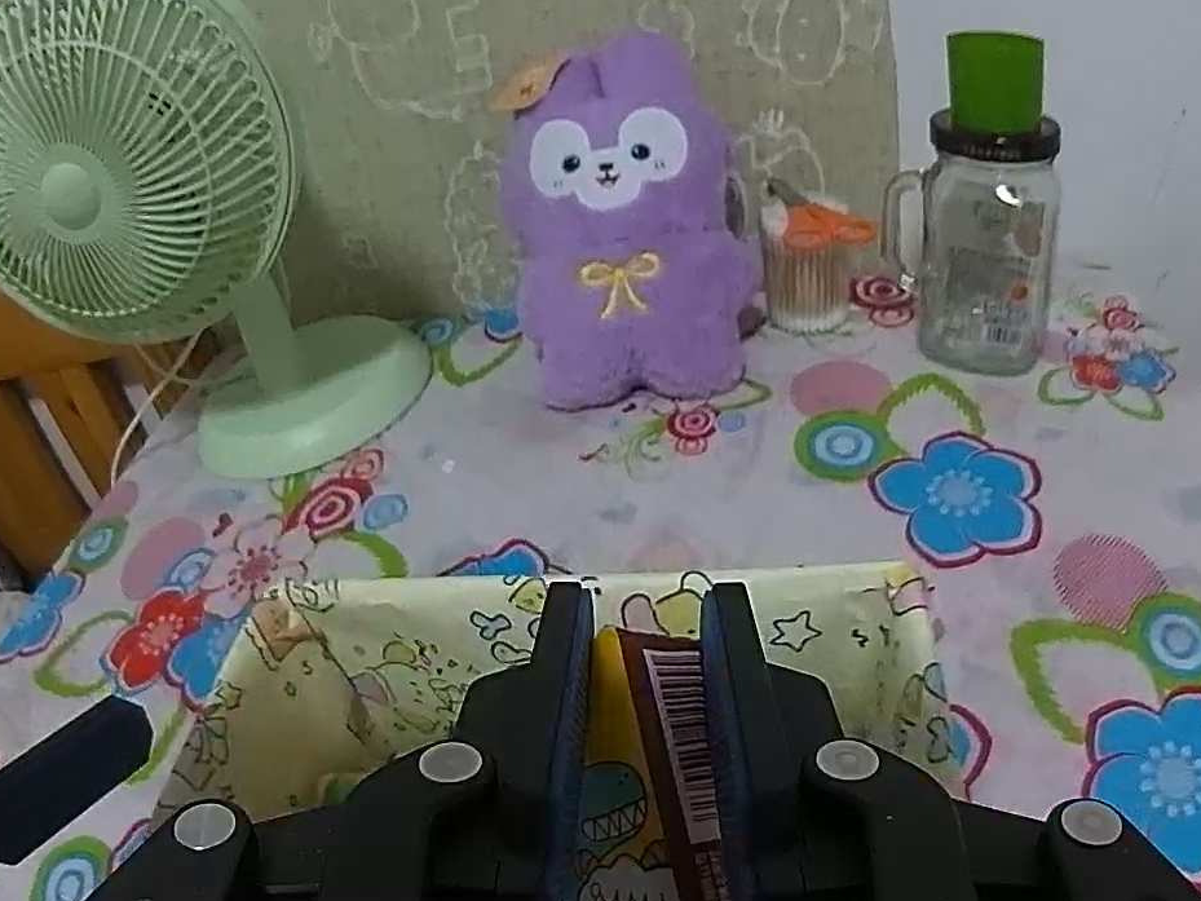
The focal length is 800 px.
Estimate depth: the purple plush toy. about 421 mm
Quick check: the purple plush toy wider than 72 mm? yep
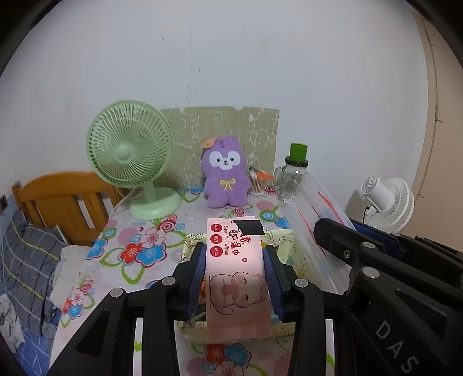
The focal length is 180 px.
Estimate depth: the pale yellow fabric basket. about 306 mm
